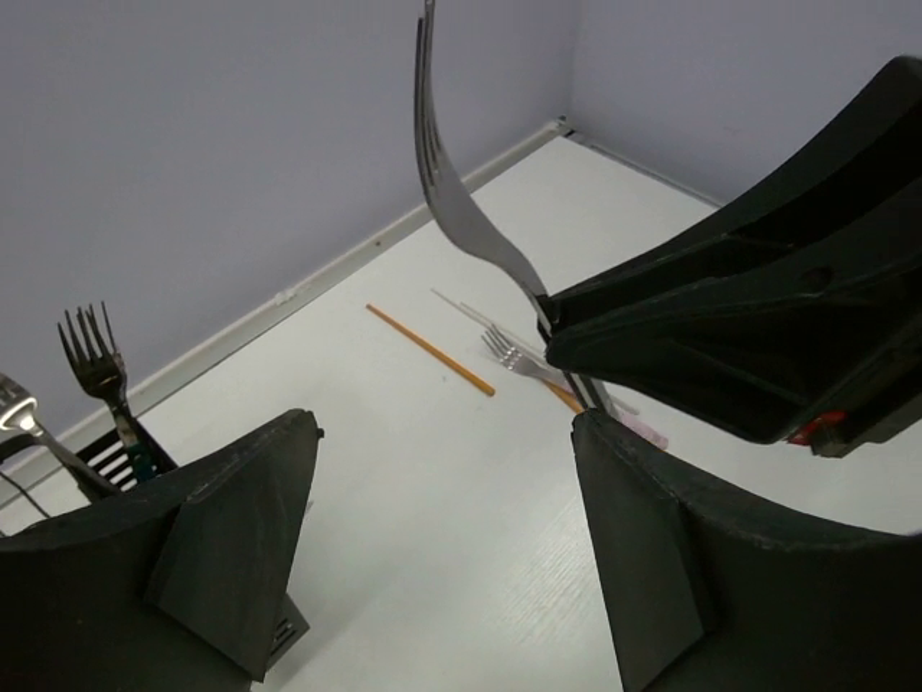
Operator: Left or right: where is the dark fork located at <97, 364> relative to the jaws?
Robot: Left
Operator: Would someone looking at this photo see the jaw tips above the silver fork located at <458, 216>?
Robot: No
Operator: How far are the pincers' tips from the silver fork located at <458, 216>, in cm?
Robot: 5.5 centimeters
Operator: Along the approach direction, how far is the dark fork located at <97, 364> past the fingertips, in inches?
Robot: 5.4 inches
